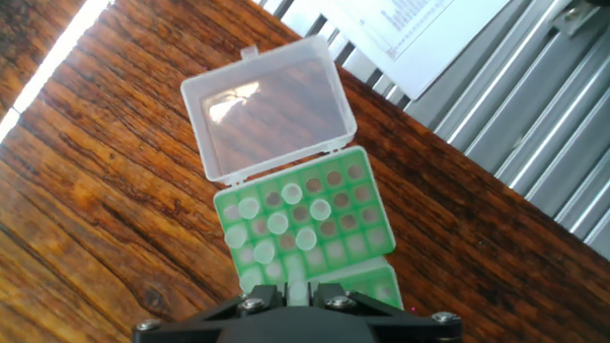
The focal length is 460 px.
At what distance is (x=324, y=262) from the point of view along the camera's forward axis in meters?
0.35

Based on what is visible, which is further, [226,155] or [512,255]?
[512,255]

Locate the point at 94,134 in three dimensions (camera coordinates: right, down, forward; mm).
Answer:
(-222, -39, 486)

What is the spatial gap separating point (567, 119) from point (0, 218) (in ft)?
2.00

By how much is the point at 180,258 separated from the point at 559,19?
465 mm

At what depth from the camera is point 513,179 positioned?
480mm

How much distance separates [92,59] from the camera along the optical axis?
1.578ft

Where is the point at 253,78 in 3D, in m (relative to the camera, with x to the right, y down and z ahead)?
(-0.045, -0.082, 0.404)

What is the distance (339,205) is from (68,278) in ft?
1.09

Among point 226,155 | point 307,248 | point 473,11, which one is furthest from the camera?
point 473,11

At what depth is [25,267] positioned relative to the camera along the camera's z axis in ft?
1.63

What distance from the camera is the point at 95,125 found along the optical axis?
486 millimetres

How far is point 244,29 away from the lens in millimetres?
475

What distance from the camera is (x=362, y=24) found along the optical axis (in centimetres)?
46.9

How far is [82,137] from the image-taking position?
1.597 ft

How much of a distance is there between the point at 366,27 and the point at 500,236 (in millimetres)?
259

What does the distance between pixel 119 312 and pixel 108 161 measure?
0.16m

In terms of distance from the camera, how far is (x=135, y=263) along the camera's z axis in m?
0.49

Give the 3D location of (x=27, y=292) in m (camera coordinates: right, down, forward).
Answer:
(-0.300, 0.131, 0.500)

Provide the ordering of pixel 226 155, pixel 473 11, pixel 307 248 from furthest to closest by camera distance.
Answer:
pixel 473 11 → pixel 226 155 → pixel 307 248

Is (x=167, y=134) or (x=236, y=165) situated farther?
(x=167, y=134)

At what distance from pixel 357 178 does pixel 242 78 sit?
0.14 meters

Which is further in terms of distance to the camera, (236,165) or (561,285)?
(561,285)
